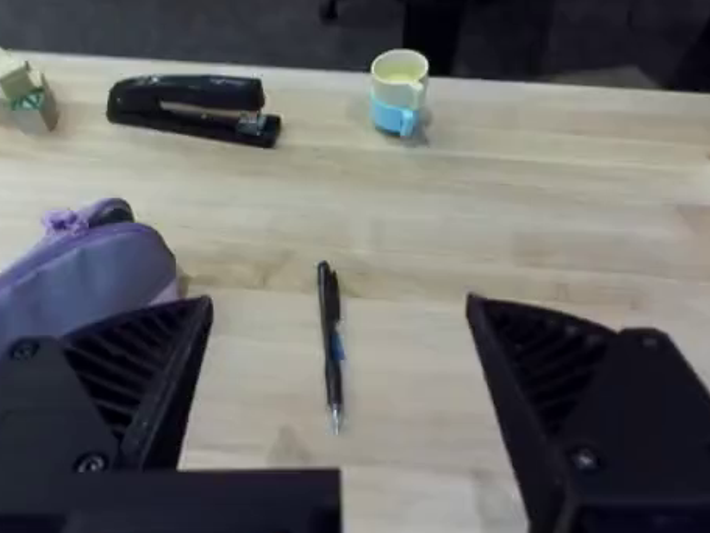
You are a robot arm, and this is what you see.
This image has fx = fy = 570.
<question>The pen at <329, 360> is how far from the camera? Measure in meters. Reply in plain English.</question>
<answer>From where the picture was taken, the pen at <329, 360> is about 0.433 m away.</answer>
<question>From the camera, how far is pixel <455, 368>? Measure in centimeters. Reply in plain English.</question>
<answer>In camera coordinates, pixel <455, 368> has a depth of 44.2 cm.</answer>
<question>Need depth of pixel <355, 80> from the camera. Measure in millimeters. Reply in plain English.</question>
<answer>Pixel <355, 80> appears at a camera distance of 654 mm.</answer>
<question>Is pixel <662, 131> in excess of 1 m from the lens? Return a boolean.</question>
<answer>false</answer>
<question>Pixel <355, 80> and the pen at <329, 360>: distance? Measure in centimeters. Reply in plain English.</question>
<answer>Pixel <355, 80> and the pen at <329, 360> sit about 36.3 cm from each other.</answer>
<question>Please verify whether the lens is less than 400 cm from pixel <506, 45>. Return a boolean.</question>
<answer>true</answer>
